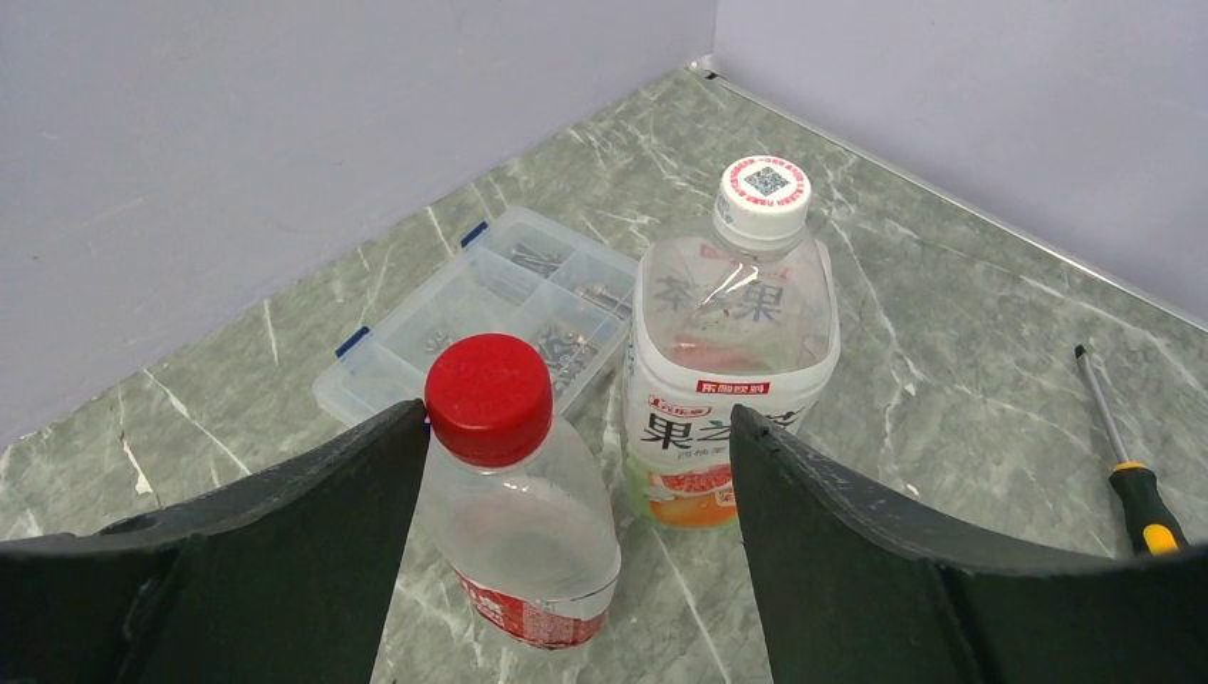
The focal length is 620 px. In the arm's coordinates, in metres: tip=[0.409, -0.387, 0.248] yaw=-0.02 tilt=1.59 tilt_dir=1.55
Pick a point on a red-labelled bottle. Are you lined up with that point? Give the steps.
Red-labelled bottle: pixel (527, 549)
Where the gripper would land if lowered vertically: (585, 525)
Error right in the image ≈ -0.018 m
Error up in the image ≈ -0.007 m
Image right, in the arm's axes = (cos(yaw), sin(yaw)) = (cos(-0.02), sin(-0.02)) = (1.000, -0.020)
Image up, in the arm's axes = (-sin(yaw), cos(yaw)) = (0.020, 1.000)
Move = error right · image right + error up · image up = -0.018 · (1.000, -0.020) + (-0.007) · (0.020, 1.000) = (-0.018, -0.007) m
Target = tip + move = (0.409, -0.387) + (-0.018, -0.007) = (0.391, -0.394) m
Length of the move = √((-0.018)² + (-0.007)²) = 0.019 m
Lined up (within 0.02 m)? 0.019 < 0.02, so yes
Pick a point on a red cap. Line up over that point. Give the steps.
Red cap: pixel (489, 399)
Where the gripper would land if lowered vertically: (585, 525)
Error right in the image ≈ -0.020 m
Error up in the image ≈ 0.002 m
Image right, in the arm's axes = (cos(yaw), sin(yaw)) = (cos(-0.02), sin(-0.02)) = (1.000, -0.020)
Image up, in the arm's axes = (-sin(yaw), cos(yaw)) = (0.020, 1.000)
Move = error right · image right + error up · image up = -0.020 · (1.000, -0.020) + 0.002 · (0.020, 1.000) = (-0.020, 0.002) m
Target = tip + move = (0.409, -0.387) + (-0.020, 0.002) = (0.389, -0.385) m
Length of the move = √((-0.020)² + 0.002²) = 0.02010 m
Lined up already (within 0.02 m)? 0.02010 ≥ 0.02, so no
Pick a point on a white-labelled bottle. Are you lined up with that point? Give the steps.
White-labelled bottle: pixel (734, 356)
Where the gripper would land if lowered vertically: (585, 525)
Error right in the image ≈ 0.053 m
Error up in the image ≈ 0.058 m
Image right, in the arm's axes = (cos(yaw), sin(yaw)) = (cos(-0.02), sin(-0.02)) = (1.000, -0.020)
Image up, in the arm's axes = (-sin(yaw), cos(yaw)) = (0.020, 1.000)
Move = error right · image right + error up · image up = 0.053 · (1.000, -0.020) + 0.058 · (0.020, 1.000) = (0.054, 0.057) m
Target = tip + move = (0.409, -0.387) + (0.054, 0.057) = (0.463, -0.330) m
Length of the move = √(0.054² + 0.057²) = 0.079 m
Lined up (within 0.02 m)? 0.079 ≥ 0.02, so no
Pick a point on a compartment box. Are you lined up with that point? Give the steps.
Compartment box: pixel (470, 299)
Where the gripper would land if lowered vertically: (585, 525)
Error right in the image ≈ -0.087 m
Error up in the image ≈ 0.211 m
Image right, in the arm's axes = (cos(yaw), sin(yaw)) = (cos(-0.02), sin(-0.02)) = (1.000, -0.020)
Image up, in the arm's axes = (-sin(yaw), cos(yaw)) = (0.020, 1.000)
Move = error right · image right + error up · image up = -0.087 · (1.000, -0.020) + 0.211 · (0.020, 1.000) = (-0.083, 0.213) m
Target = tip + move = (0.409, -0.387) + (-0.083, 0.213) = (0.326, -0.174) m
Length of the move = √((-0.083)² + 0.213²) = 0.229 m
Lined up (within 0.02 m)? 0.229 ≥ 0.02, so no
